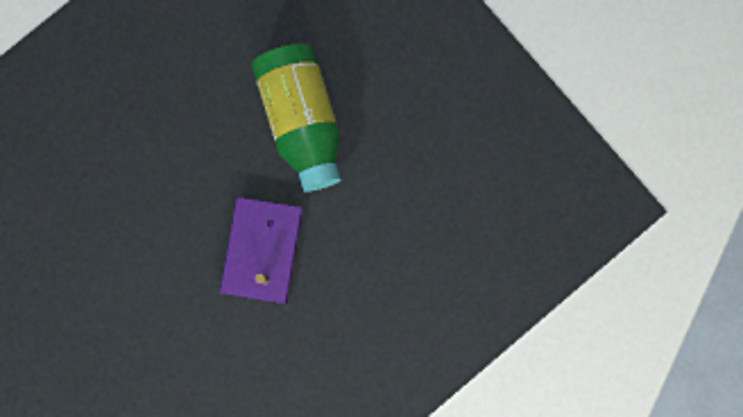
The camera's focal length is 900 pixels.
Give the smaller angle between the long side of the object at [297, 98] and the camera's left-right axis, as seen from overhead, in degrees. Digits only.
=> 73
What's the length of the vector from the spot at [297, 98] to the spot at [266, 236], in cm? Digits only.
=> 11
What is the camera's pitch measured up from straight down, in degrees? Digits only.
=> 7
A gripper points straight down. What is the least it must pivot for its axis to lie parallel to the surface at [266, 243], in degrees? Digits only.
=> 90
